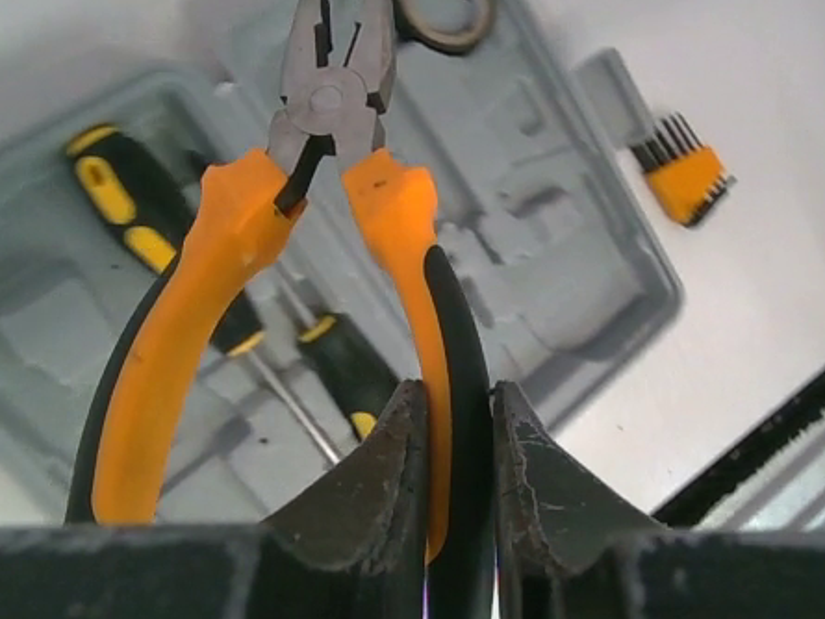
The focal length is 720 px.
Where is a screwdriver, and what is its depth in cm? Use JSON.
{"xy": [342, 354], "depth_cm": 26.2}
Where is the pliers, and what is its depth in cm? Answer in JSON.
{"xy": [338, 102], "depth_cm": 17.3}
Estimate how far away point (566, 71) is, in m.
0.305
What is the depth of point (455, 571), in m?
0.127
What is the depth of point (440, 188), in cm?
29.1
